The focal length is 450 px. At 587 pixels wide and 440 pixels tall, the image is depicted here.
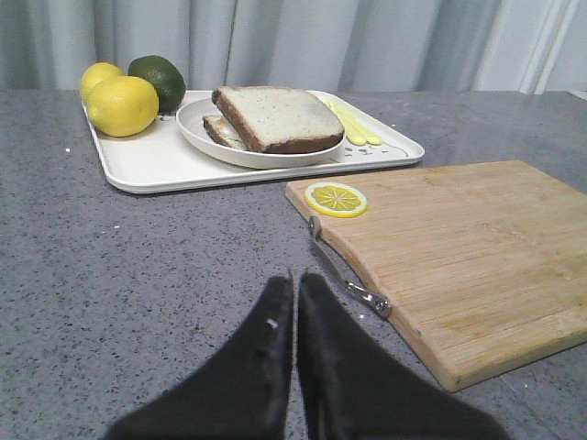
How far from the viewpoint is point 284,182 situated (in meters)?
0.471

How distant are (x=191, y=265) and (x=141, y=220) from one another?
0.241ft

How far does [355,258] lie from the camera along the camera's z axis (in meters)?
0.347

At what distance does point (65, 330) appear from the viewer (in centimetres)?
26.5

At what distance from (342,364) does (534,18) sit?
41.46 inches

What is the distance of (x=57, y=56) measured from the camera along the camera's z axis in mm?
613

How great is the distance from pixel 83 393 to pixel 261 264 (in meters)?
0.148

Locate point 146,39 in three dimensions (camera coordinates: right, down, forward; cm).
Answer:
(-21.1, -22.8, 64.6)

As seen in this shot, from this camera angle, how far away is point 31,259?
313mm

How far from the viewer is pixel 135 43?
0.650 meters

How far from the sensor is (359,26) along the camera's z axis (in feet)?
2.602

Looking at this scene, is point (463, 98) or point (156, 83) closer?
point (156, 83)

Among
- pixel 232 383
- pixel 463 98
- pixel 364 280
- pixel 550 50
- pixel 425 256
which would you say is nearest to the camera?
pixel 232 383

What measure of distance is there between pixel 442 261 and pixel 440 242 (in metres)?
0.029

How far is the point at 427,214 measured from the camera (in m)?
0.422

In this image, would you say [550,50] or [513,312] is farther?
[550,50]

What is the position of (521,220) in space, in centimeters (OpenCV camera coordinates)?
(21.8, 2.0, 43.4)

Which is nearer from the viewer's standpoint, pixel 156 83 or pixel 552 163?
pixel 156 83

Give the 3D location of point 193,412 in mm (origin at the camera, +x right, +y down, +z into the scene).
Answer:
(-14, 29, 62)

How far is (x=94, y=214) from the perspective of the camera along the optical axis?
372mm

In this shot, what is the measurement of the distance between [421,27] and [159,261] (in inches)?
28.23

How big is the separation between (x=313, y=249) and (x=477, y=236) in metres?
0.149

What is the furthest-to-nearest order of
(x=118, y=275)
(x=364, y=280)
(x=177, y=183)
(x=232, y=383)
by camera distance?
1. (x=177, y=183)
2. (x=364, y=280)
3. (x=118, y=275)
4. (x=232, y=383)
